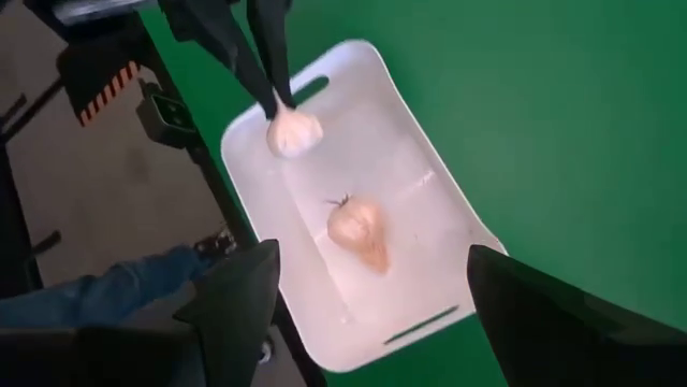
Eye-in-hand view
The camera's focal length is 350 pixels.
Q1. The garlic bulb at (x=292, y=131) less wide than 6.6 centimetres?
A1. Yes.

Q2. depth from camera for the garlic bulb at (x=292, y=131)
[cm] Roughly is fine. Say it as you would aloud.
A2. Twenty centimetres.

